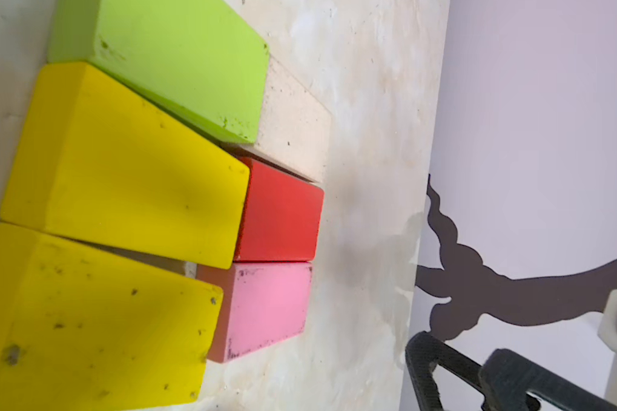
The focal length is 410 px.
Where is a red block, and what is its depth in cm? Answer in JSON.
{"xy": [285, 201], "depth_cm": 14.2}
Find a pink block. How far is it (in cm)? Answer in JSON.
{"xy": [265, 290], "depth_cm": 13.8}
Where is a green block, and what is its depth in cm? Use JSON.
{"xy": [144, 22], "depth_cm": 8.0}
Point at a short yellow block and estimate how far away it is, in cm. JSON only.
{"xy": [83, 330], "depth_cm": 7.7}
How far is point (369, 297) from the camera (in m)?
0.317
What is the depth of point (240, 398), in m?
0.161
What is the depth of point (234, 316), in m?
0.123
